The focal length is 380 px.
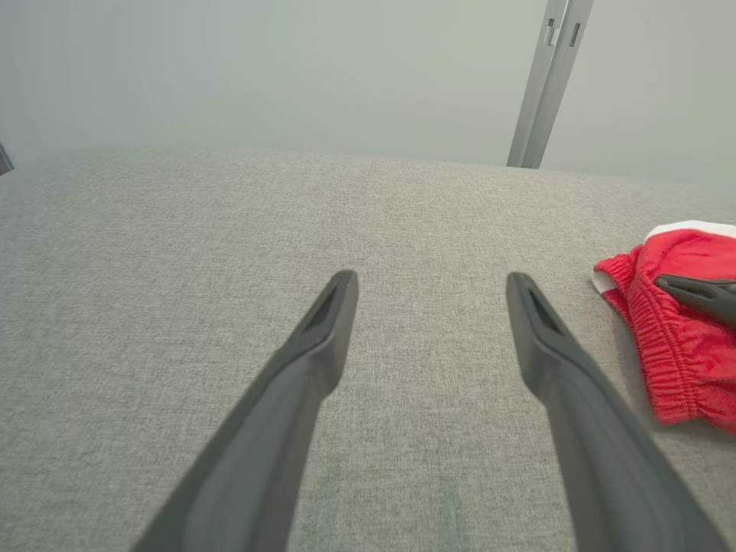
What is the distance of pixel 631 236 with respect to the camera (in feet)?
0.946

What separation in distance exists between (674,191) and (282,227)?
17.02 inches

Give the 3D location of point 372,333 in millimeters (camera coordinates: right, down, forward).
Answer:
(3, 32, 210)

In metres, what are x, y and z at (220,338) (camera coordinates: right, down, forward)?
(-0.077, 0.033, 0.208)

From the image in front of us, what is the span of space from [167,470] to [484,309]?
17.4 centimetres

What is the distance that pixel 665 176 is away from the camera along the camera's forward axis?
696mm

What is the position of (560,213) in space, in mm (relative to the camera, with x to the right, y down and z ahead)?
(173, -56, 314)

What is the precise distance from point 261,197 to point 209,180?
2.34 inches

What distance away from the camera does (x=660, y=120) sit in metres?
0.627

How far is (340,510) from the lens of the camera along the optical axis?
0.490 ft

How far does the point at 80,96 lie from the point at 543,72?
806 mm

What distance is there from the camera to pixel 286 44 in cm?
60.4

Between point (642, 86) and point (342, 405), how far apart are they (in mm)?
770

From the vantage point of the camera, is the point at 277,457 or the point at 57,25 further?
the point at 57,25

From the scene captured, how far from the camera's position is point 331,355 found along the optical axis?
3.34 inches

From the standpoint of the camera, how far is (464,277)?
243 mm

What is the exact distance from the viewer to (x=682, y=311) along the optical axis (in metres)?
0.169

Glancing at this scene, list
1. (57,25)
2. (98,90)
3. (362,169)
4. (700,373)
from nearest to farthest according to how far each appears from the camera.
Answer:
(700,373)
(362,169)
(57,25)
(98,90)

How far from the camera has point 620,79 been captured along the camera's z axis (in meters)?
0.592

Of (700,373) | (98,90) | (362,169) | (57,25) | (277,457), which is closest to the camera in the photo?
(277,457)

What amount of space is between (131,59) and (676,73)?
938 mm

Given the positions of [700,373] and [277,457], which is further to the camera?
[700,373]

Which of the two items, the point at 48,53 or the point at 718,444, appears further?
the point at 48,53
